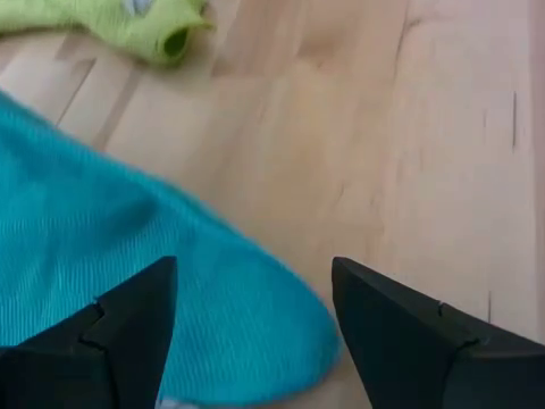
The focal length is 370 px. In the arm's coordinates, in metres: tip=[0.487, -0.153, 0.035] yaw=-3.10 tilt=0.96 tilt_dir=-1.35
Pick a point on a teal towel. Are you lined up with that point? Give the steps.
Teal towel: pixel (9, 223)
Spot straight below the gripper: (264, 293)
Gap right in the picture ≈ -0.115 m
Gap up in the picture ≈ 0.043 m
Picture right, in the arm's axes = (cos(yaw), sin(yaw)) = (cos(-3.10), sin(-3.10)) = (-0.999, -0.042)
Picture up, in the arm's axes = (-sin(yaw), cos(yaw)) = (0.042, -0.999)
Move = gap right · picture right + gap up · picture up = -0.115 · (-0.999, -0.042) + 0.043 · (0.042, -0.999) = (0.117, -0.038) m
New position = tip + move = (0.487, -0.153) + (0.117, -0.038) = (0.604, -0.191) m
Length of the move = √(0.117² + (-0.038)²) = 0.123 m
Lined up (within 0.02 m)? 0.123 ≥ 0.02, so no
